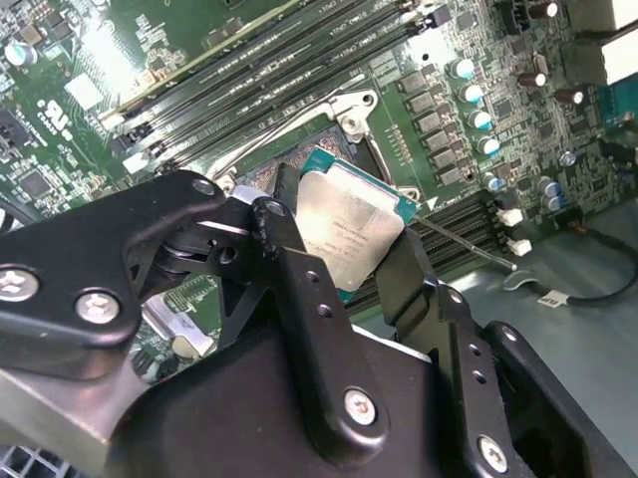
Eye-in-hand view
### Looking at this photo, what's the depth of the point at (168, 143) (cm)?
Looks like 19.4 centimeters.

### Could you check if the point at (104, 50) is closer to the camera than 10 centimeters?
No.

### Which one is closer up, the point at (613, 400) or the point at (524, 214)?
The point at (613, 400), I think.

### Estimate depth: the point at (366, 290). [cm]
Roughly 23.8 centimeters from the viewpoint.

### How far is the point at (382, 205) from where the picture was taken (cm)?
Around 14.2 centimeters.

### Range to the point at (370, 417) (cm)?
About 6.1 centimeters from the camera.

